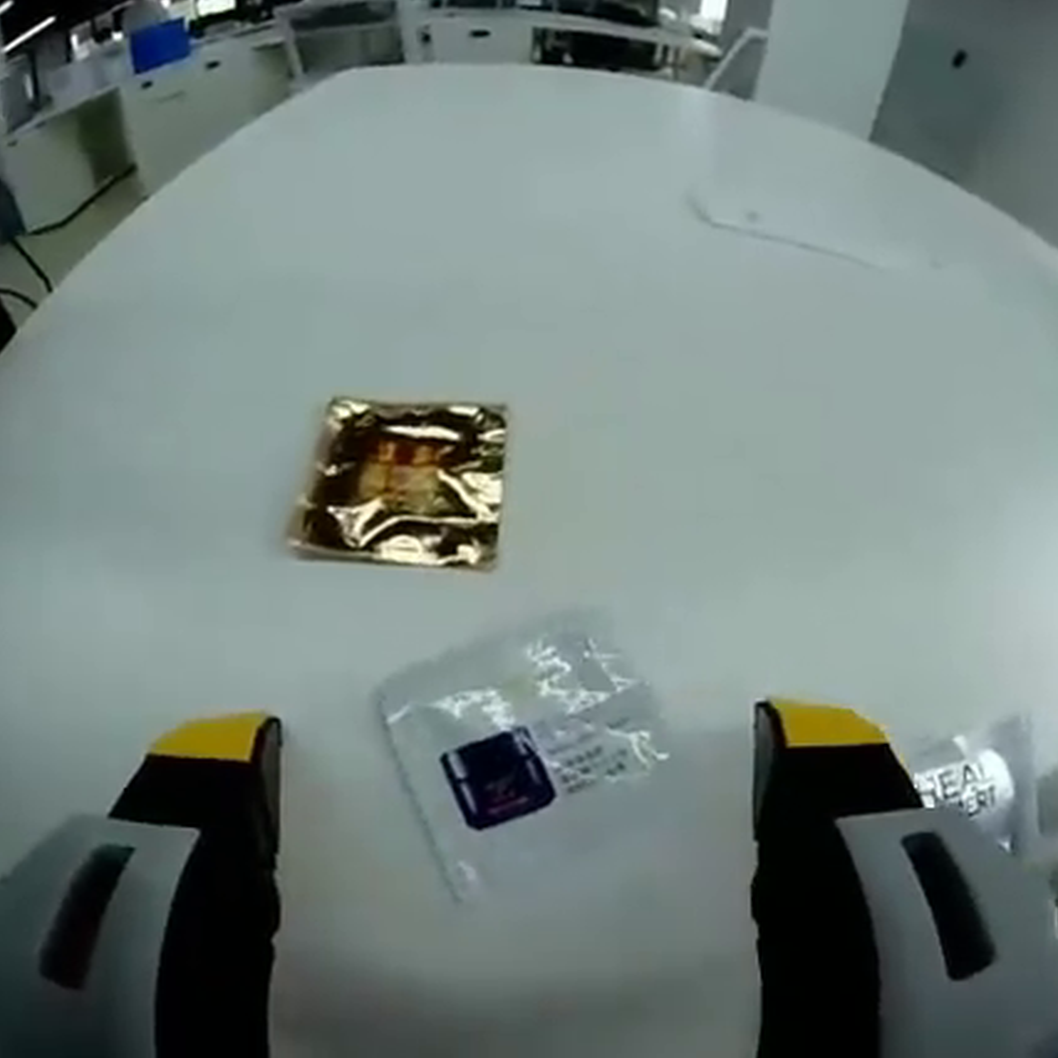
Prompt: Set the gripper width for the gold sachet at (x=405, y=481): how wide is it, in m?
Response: 0.064 metres

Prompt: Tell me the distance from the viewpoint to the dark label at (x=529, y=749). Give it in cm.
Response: 11.8 centimetres

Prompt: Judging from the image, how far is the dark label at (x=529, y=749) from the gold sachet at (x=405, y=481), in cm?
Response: 9.0 centimetres

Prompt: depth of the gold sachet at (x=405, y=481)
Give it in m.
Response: 0.165 metres

